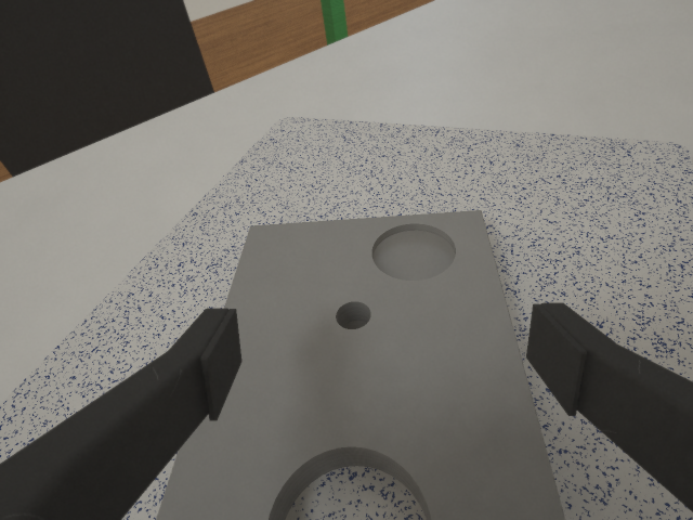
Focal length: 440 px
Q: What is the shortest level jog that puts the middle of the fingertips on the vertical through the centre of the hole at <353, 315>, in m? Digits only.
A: 0.04
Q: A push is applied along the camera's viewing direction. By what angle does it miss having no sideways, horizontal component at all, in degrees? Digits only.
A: 47
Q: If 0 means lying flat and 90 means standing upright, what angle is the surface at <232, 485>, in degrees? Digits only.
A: 0
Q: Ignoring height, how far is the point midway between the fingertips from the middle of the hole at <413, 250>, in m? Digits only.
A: 0.07
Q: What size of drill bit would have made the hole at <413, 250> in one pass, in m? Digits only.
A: 0.04
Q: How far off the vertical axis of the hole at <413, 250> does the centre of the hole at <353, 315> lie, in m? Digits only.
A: 0.05
